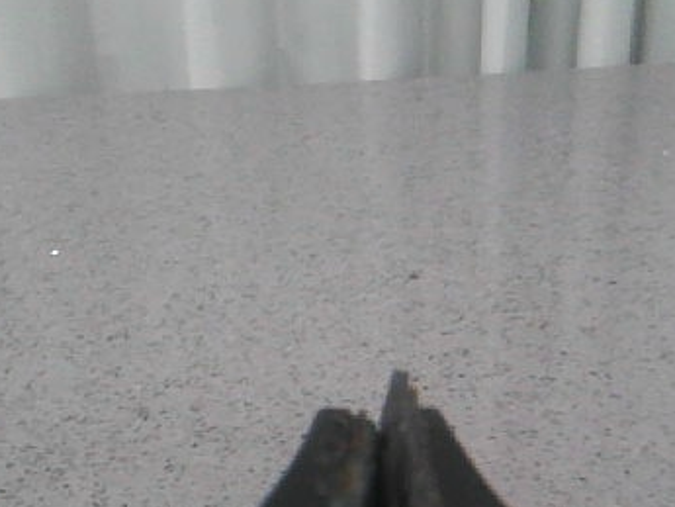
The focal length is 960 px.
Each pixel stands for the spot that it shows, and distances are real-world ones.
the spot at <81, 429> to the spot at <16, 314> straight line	10.3 cm
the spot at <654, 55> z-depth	82.8 cm
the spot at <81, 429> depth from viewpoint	37.6 cm
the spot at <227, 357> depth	41.7 cm
